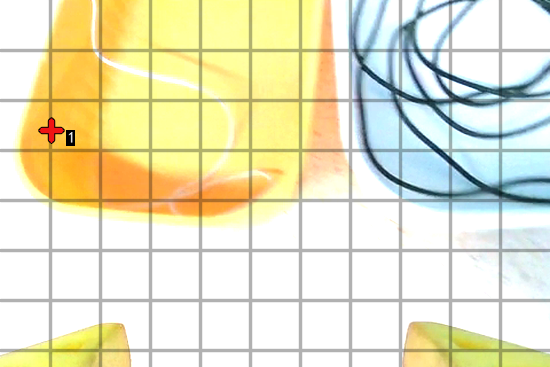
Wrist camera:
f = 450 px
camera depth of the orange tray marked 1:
26.7 centimeters
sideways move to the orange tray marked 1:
left 12.6 centimeters
